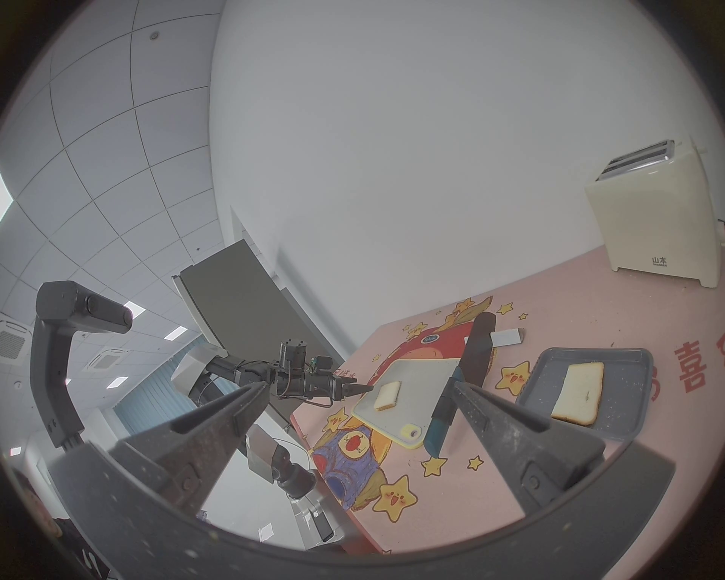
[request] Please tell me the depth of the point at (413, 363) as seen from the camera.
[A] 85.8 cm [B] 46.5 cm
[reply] [B] 46.5 cm
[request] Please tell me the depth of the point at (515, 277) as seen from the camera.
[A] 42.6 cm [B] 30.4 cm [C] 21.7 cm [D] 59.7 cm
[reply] [A] 42.6 cm
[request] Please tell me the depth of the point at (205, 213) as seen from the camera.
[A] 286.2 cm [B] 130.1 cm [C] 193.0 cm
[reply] [C] 193.0 cm
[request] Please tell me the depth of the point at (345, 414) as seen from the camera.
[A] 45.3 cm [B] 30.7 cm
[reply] [A] 45.3 cm
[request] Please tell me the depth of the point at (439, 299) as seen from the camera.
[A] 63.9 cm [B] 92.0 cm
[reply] [A] 63.9 cm
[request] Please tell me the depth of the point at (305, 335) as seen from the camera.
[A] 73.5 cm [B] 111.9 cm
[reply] [B] 111.9 cm
